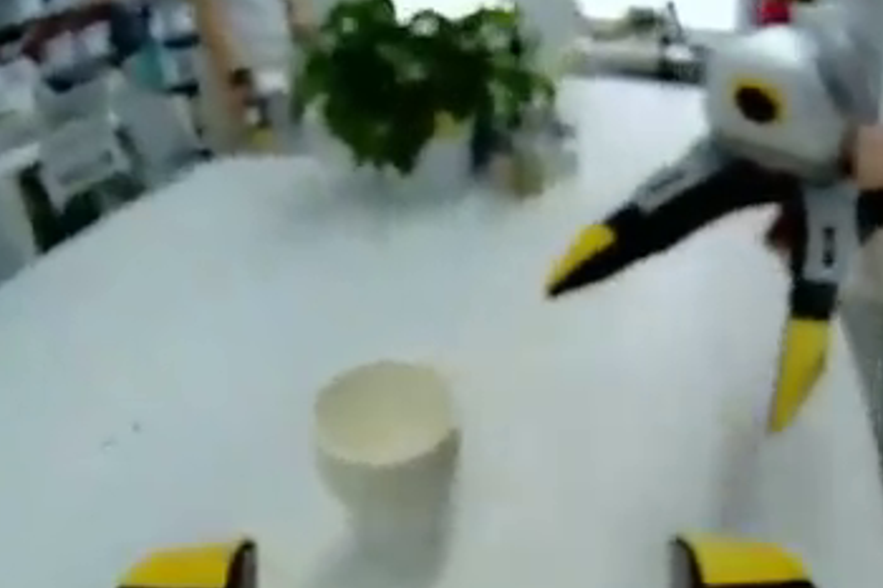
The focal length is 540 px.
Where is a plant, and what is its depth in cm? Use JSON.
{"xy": [389, 84], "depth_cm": 65.6}
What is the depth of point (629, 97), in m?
1.483
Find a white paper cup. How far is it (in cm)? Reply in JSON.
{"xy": [384, 420], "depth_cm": 25.0}
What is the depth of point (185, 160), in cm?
202.4
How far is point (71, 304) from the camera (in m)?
0.622
